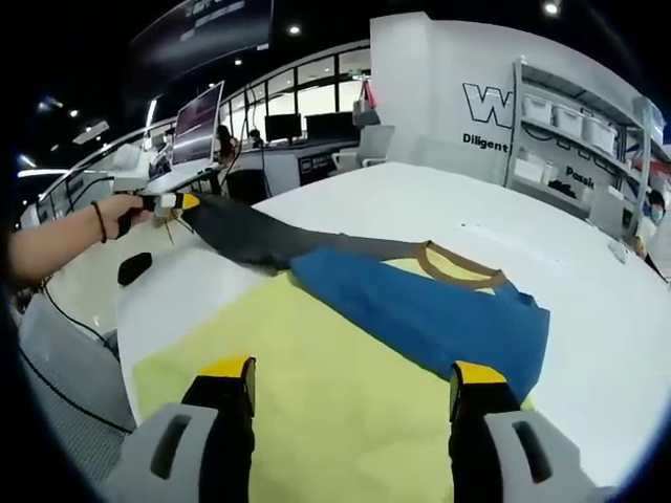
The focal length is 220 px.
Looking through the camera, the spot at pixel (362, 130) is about 2.109 m away.
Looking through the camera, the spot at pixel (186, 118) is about 0.464 m away.
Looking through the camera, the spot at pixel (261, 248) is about 0.322 m away.
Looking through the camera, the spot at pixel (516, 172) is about 1.352 m away.
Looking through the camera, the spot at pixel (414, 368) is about 0.173 m away.
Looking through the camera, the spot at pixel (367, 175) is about 0.757 m away.
